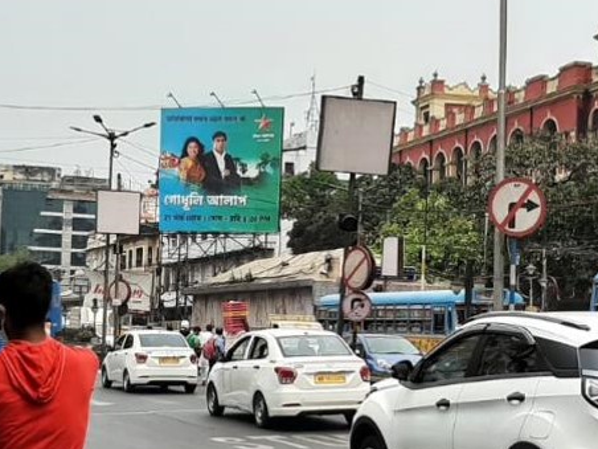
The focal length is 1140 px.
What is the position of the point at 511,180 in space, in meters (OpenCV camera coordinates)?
(2.76, -0.56, 15.49)

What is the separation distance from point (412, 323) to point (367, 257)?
1795 centimetres

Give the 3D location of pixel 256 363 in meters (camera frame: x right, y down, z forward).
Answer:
(-0.68, 2.19, 17.94)

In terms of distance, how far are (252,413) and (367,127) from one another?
16.5 ft

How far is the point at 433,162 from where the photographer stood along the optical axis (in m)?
75.4

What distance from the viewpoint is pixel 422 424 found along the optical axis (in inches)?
361

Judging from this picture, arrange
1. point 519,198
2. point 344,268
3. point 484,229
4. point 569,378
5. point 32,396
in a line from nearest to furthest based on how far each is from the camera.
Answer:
point 32,396
point 569,378
point 519,198
point 344,268
point 484,229

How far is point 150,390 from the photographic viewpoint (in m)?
28.1

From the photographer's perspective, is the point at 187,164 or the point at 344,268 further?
the point at 187,164

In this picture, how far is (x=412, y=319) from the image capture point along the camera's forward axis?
1474 inches

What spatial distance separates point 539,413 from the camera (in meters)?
7.83

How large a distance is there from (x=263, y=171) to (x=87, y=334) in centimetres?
2023

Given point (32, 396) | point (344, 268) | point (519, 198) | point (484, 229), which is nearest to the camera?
point (32, 396)

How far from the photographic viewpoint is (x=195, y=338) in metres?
38.2

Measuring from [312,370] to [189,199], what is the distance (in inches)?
839

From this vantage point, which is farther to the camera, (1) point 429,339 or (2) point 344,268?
(1) point 429,339

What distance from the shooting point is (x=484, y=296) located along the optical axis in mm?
40071

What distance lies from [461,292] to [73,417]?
108 ft

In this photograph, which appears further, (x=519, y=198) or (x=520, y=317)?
(x=519, y=198)

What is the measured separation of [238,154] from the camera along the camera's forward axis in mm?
38039

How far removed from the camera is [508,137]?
64.6 m

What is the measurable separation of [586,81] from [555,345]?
184 feet

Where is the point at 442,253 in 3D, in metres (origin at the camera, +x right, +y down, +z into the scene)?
(6.75, 1.41, 55.41)
